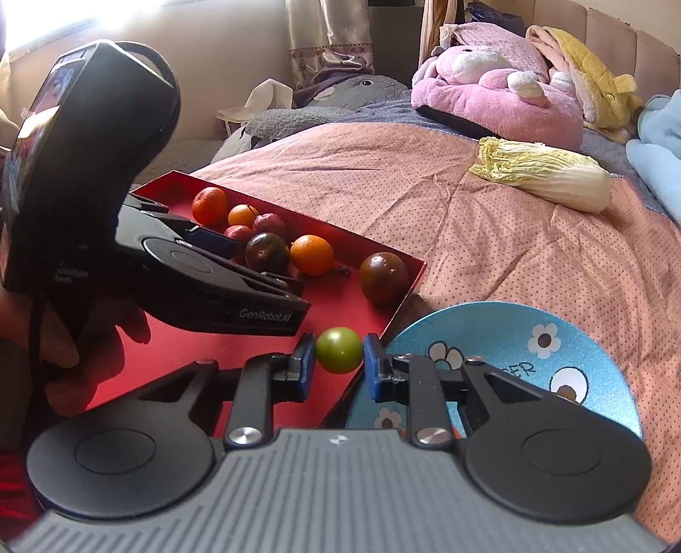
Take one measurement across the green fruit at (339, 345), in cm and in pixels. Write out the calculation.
Real span ≈ 2.1 cm
Edges: (339, 326), (339, 374)
Span in the image = 374 − 326 = 48 px
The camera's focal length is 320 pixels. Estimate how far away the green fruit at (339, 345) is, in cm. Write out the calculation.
Depth = focal length × real span ÷ span in the image = 320 × 2.1 ÷ 48 = 14.0 cm
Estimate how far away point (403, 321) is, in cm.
22.4
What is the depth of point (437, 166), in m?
0.419
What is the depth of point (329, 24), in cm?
117.5
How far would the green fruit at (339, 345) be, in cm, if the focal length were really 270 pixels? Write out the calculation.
Depth = focal length × real span ÷ span in the image = 270 × 2.1 ÷ 48 = 11.8 cm
